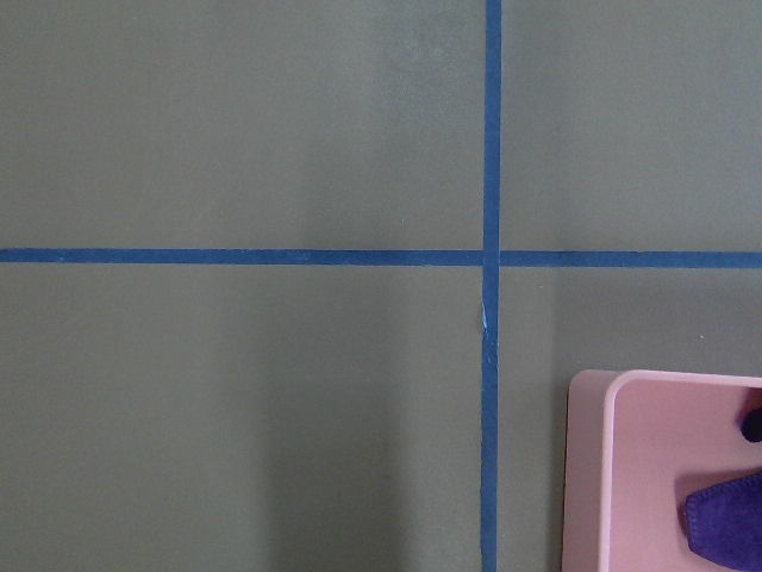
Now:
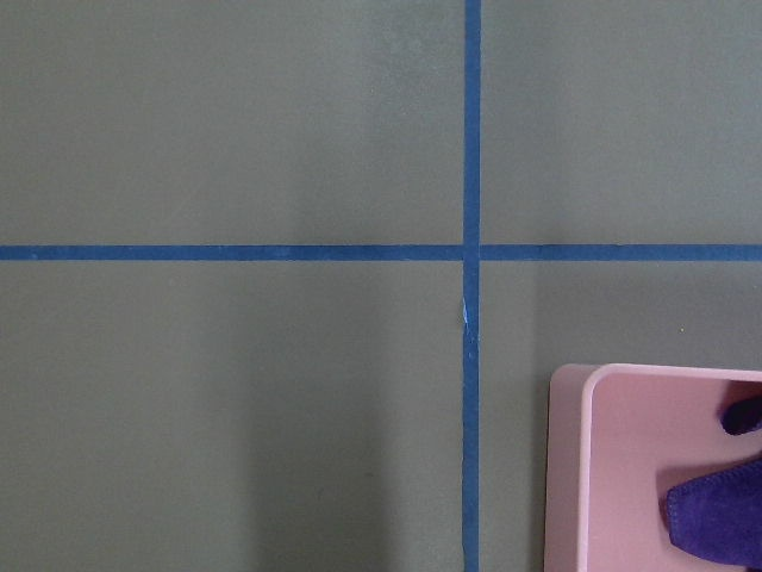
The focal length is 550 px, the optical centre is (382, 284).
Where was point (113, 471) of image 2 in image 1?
[136, 470]
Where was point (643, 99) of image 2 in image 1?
[663, 107]
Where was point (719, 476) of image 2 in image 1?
[738, 483]
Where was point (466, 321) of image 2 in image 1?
[485, 326]
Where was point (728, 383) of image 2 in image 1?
[747, 390]
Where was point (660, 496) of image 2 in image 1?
[679, 502]
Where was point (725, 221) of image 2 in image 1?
[745, 228]
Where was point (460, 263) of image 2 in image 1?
[479, 269]
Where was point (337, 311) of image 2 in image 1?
[357, 315]
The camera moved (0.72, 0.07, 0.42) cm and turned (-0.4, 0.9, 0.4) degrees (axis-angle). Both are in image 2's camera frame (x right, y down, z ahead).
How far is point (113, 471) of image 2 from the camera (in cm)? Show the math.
Same point in image 1: (136, 470)
Lens distortion: small
Without the rotation = (136, 470) rotated by (0.4, -0.9, -0.4) degrees = (127, 469)
Disparity in x = 127 - 113 = 14 px
Pixels from centre = 127 - 382 = -255 px
Depth = (focal length * move right - pixels from centre * move ahead) / disparity = (550 * 0.72 - (-255) * 0.42) / 14 = (396 - (-107.1)) / 14 = 503.1 / 14 = 35.9 cm
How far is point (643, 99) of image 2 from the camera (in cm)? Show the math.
Same point in image 1: (663, 107)
Lens distortion: small
Without the rotation = (663, 107) rotated by (0.4, -0.9, -0.4) degrees = (652, 102)
Disparity in x = 652 - 643 = 9 px, too small to triangulate
Estimated depth: about 33.9 cm
